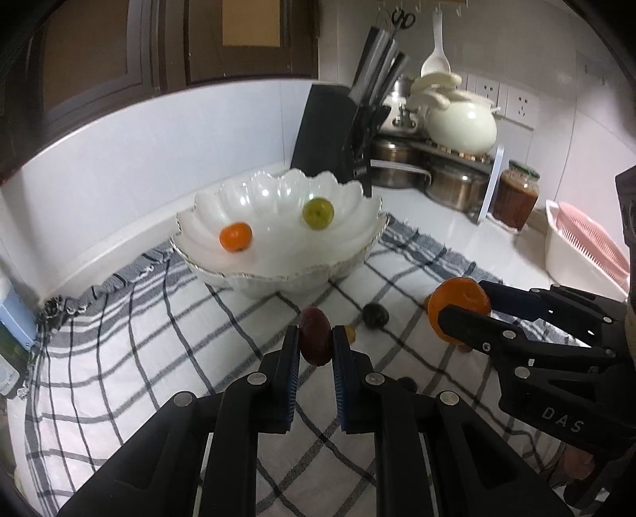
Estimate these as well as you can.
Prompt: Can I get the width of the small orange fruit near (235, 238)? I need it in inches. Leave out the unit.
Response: 1.8

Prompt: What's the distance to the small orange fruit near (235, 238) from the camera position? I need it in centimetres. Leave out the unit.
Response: 31.6

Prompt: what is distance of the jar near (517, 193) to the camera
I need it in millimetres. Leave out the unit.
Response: 365

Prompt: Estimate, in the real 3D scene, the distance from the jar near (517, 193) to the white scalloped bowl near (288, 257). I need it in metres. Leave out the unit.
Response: 0.487

